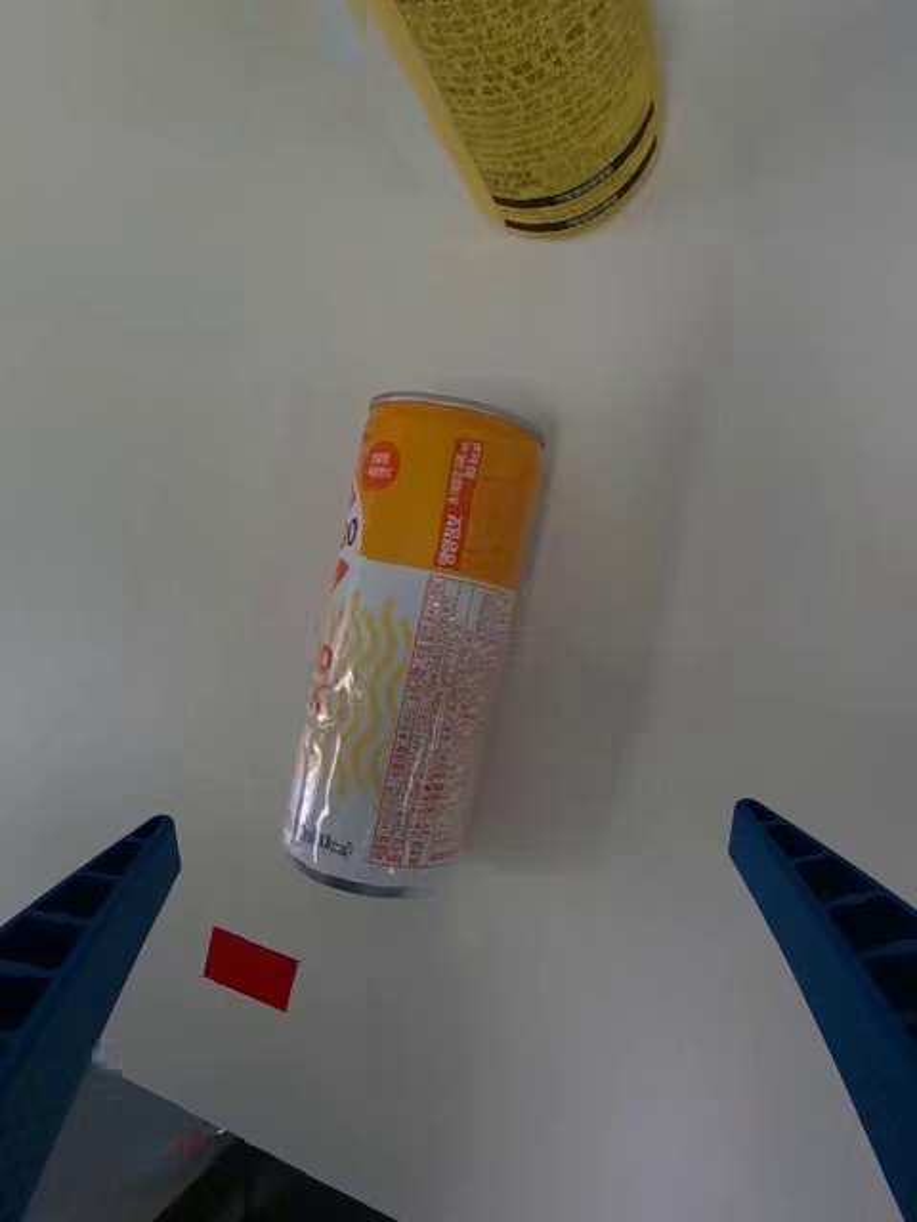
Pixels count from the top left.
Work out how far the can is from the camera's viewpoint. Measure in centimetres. 19.5 centimetres
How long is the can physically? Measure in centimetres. 13.1 centimetres
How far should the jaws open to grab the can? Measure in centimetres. 5.2 centimetres
